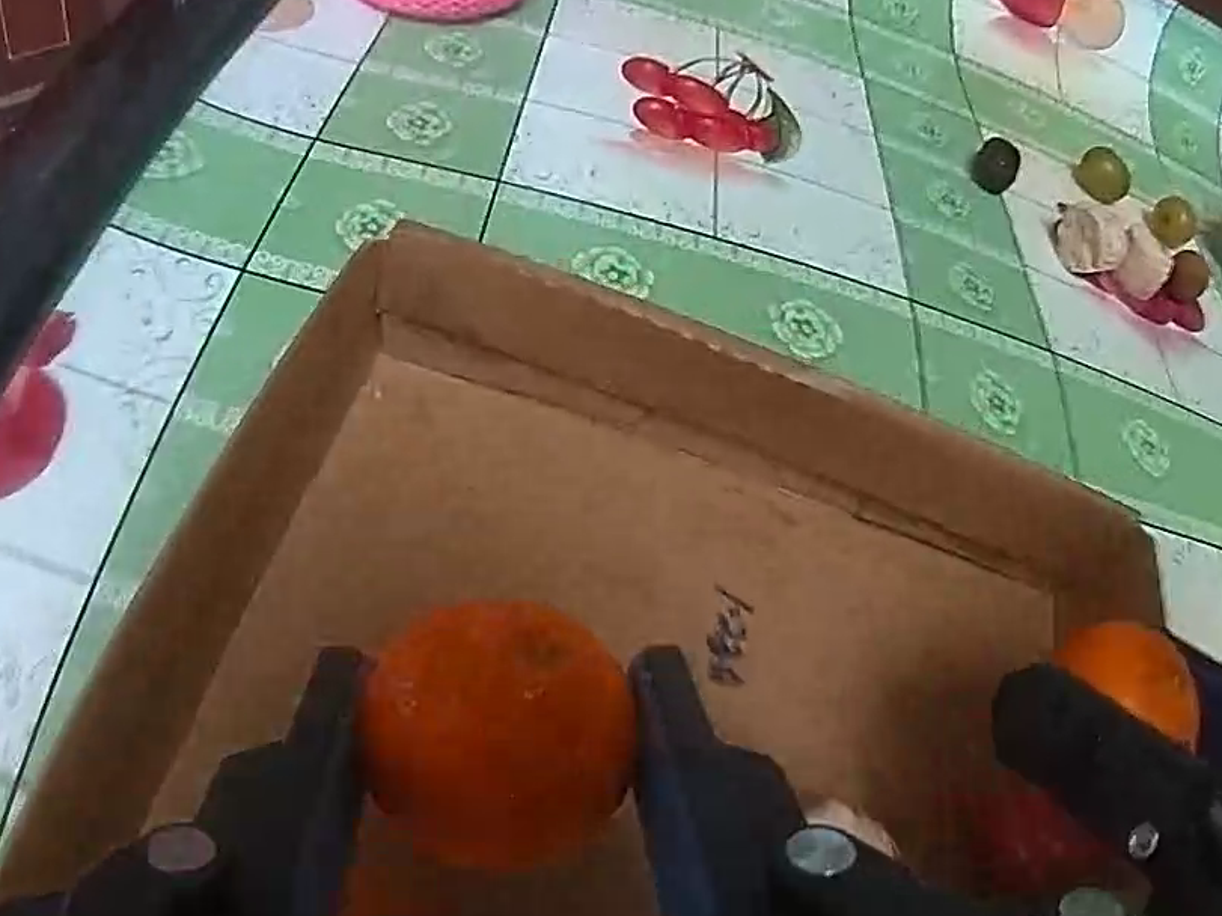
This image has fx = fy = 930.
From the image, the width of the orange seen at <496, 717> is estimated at 33 millimeters.
